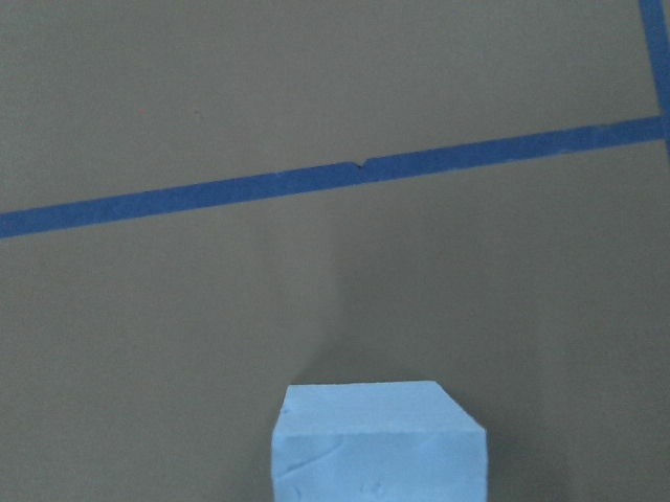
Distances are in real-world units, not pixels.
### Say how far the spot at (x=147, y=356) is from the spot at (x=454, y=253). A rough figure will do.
131 millimetres

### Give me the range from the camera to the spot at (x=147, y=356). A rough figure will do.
195 millimetres

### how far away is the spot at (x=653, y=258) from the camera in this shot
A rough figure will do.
199 millimetres

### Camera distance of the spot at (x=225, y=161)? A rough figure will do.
198 millimetres

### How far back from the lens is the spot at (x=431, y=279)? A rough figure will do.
198 millimetres

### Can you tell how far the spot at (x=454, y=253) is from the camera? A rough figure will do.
199 millimetres

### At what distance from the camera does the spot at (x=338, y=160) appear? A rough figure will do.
199 millimetres

